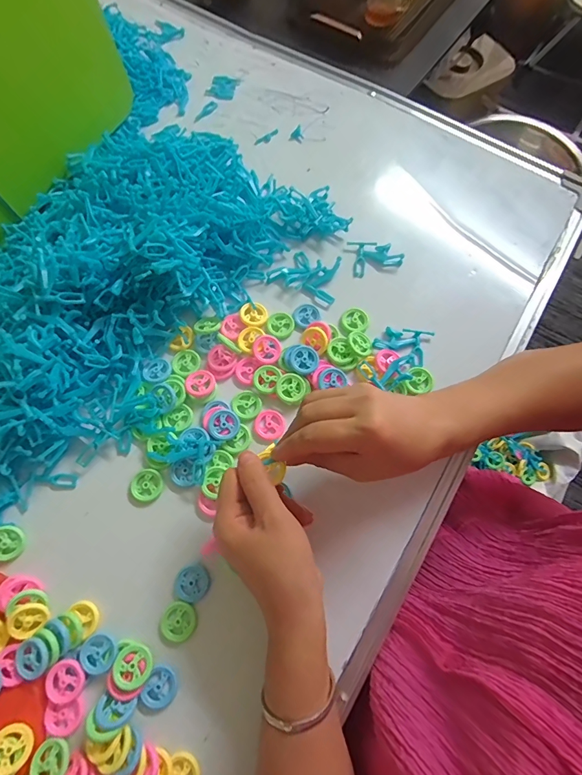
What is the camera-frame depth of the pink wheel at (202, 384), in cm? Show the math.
Edges: (184, 384), (216, 384)
Real span across the line of sight ≈ 3.1 cm
Span in the image = 216 - 184 = 32 px
Focal length ≈ 380 px
Distance from the camera = focal length · real span / span in the image = 380 · 3.1 / 32 = 36.8 cm
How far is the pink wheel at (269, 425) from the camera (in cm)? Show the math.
Edges: (269, 409), (269, 442)
Real span across the line of sight ≈ 3.3 cm
Span in the image = 442 - 409 = 33 px
Distance from the camera = focal length · real span / span in the image = 380 · 3.3 / 33 = 38.0 cm
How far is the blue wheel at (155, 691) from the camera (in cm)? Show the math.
Edges: (171, 668), (149, 711)
Real span across the line of sight ≈ 3.8 cm
Span in the image = √((171 - 149)² + (711 - 668)²) = 48 px
Distance from the camera = focal length · real span / span in the image = 380 · 3.8 / 48 = 30.1 cm
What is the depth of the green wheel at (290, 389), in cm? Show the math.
Edges: (300, 376), (281, 401)
Real span across the line of sight ≈ 3.1 cm
Span in the image = √((300 - 281)² + (401 - 376)²) = 31 px
Distance from the camera = focal length · real span / span in the image = 380 · 3.1 / 31 = 38.0 cm
